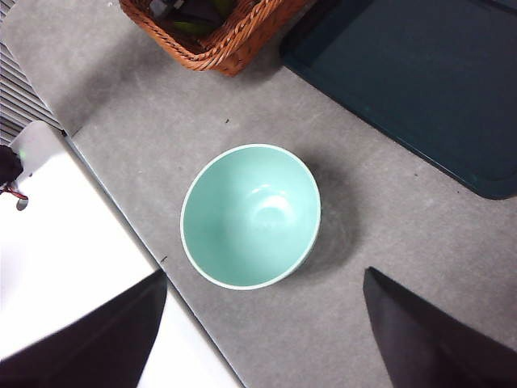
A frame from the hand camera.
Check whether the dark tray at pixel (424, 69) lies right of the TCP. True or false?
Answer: true
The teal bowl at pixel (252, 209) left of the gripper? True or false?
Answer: true
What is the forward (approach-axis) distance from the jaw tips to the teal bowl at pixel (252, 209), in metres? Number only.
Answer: 0.219
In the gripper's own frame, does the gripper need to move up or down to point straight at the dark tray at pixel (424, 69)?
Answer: up
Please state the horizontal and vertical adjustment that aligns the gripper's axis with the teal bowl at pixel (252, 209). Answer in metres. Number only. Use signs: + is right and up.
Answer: (-0.013, -0.071)
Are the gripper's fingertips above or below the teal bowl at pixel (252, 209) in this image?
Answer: below
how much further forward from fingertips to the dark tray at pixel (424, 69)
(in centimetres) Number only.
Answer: 25.3
